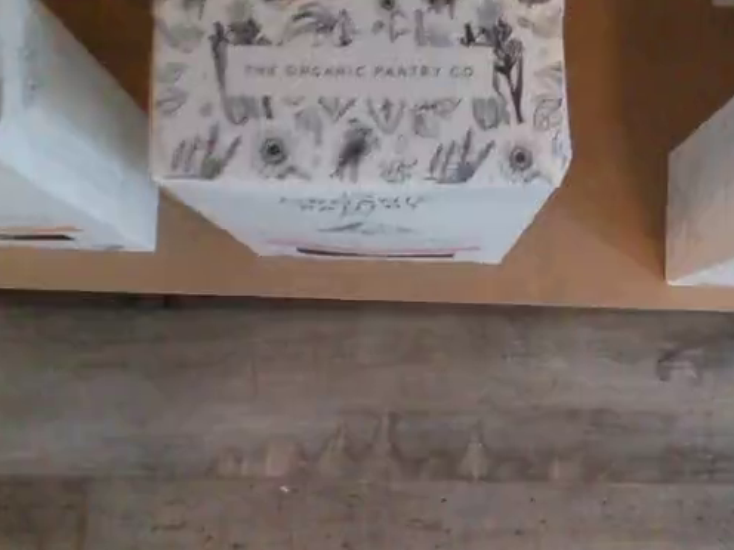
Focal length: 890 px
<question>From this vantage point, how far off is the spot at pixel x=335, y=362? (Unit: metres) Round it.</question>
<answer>Close to 0.50 metres.</answer>
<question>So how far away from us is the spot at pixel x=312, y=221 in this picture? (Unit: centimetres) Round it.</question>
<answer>Its depth is about 31 centimetres.</answer>
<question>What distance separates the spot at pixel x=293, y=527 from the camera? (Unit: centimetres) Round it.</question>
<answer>Around 49 centimetres.</answer>
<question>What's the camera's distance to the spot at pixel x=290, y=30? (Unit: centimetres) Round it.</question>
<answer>About 26 centimetres from the camera.</answer>
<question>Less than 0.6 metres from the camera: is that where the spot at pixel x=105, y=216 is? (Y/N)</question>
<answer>Y</answer>
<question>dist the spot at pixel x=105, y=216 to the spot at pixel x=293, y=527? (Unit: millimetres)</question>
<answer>It comes to 212 millimetres.</answer>
